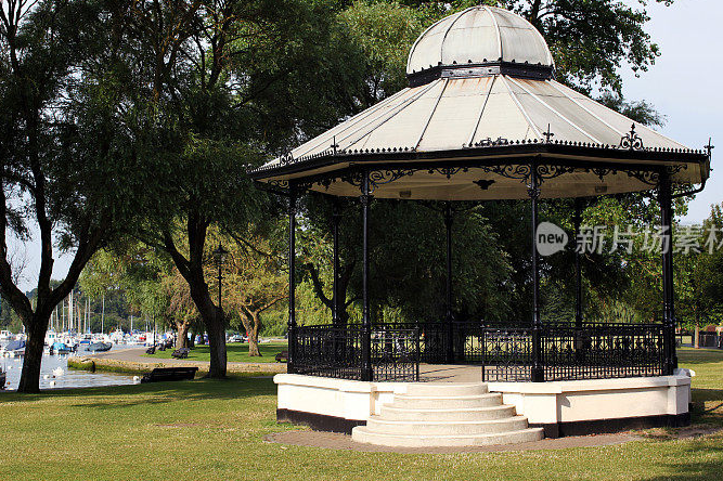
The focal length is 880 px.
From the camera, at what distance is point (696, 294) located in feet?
184

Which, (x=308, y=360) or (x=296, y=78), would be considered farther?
(x=296, y=78)

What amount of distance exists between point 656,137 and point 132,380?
3329cm

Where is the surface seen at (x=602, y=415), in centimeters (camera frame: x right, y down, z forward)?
(407, 296, 1495)

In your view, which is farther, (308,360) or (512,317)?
(512,317)

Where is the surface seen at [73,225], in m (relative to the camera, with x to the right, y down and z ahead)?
(-9.17, -0.47, 27.70)

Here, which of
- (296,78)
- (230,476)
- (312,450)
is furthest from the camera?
(296,78)

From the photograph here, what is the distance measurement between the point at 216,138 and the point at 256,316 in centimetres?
3712

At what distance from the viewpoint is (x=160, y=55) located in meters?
25.4

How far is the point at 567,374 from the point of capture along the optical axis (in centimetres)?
1540

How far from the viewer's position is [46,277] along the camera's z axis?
28.2 m

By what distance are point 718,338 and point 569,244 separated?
34713 mm

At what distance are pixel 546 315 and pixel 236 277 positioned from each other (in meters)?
36.3

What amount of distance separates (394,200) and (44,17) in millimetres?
12320

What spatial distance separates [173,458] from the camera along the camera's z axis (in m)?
13.1

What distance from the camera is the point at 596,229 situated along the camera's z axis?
3142 centimetres

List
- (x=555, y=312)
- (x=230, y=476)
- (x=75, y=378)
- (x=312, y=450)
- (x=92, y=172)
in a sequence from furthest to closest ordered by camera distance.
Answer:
(x=555, y=312) > (x=75, y=378) > (x=92, y=172) > (x=312, y=450) > (x=230, y=476)

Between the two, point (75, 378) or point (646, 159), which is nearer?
point (646, 159)

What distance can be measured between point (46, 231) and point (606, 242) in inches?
790

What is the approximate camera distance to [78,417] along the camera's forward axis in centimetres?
1984

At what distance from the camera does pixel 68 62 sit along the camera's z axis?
26305 mm

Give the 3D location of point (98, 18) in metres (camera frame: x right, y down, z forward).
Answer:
(-7.95, -6.69, 26.29)

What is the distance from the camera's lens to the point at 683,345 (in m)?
71.6
